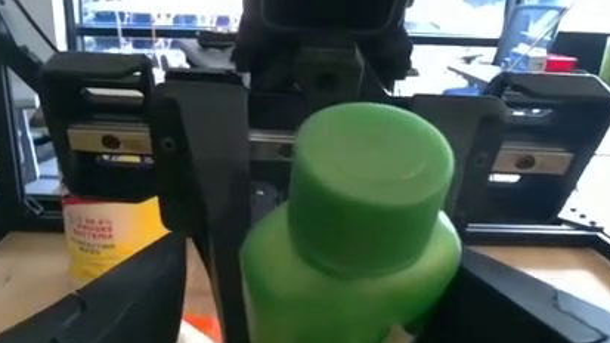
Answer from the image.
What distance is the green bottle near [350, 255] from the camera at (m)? About 0.068 metres.
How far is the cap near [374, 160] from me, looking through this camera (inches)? Approximately 2.7 inches.
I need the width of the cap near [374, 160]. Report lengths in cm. 2.1 centimetres or so.
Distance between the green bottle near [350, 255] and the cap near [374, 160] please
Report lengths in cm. Somewhere around 1.4 centimetres.
